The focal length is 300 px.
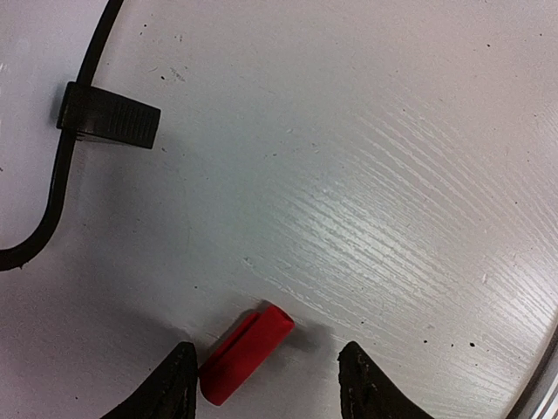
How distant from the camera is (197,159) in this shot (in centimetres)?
9.9

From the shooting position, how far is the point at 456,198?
0.352 ft

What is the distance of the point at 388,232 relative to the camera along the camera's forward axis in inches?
4.10

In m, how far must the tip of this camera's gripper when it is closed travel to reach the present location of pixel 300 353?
0.013

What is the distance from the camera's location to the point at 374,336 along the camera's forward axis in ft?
0.338

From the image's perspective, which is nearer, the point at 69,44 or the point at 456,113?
the point at 69,44

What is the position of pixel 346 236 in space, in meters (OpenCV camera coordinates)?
(0.027, 0.011, 0.103)

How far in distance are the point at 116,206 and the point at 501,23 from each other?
219 mm

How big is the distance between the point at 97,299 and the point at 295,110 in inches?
3.98

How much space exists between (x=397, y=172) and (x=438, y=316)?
64 millimetres

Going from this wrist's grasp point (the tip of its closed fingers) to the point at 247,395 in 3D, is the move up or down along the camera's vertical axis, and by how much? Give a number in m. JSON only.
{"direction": "down", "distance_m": 0.022}

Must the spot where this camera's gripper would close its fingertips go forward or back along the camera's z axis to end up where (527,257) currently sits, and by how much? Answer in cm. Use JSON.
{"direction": "forward", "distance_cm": 1.8}

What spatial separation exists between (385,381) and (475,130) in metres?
0.110

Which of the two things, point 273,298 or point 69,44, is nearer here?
point 69,44

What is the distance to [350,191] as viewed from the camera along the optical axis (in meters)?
0.103

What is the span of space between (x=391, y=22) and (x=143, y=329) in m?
0.161

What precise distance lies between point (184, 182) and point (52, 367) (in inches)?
4.00

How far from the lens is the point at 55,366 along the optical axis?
0.298 ft

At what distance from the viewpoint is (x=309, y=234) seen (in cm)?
10.1

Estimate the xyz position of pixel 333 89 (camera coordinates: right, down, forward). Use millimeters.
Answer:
(23, -43, 103)

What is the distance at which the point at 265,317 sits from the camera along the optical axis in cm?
9.5

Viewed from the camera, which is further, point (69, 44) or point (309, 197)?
point (309, 197)

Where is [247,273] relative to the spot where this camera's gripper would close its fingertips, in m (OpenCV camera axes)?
(-0.009, -0.028, 0.006)

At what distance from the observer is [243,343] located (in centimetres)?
9.3

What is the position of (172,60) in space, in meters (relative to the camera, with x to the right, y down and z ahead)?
(-0.037, -0.054, 0.098)
